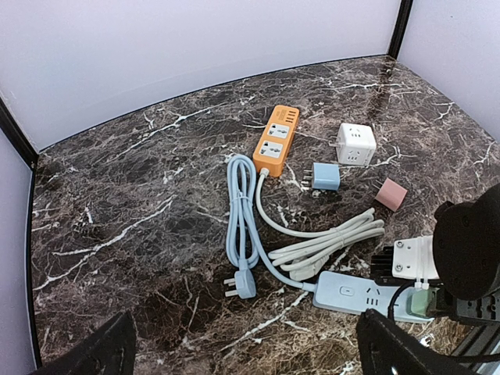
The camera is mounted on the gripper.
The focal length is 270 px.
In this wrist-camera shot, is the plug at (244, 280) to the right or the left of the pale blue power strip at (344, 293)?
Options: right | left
left
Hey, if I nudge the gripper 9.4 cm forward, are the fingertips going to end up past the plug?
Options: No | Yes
No
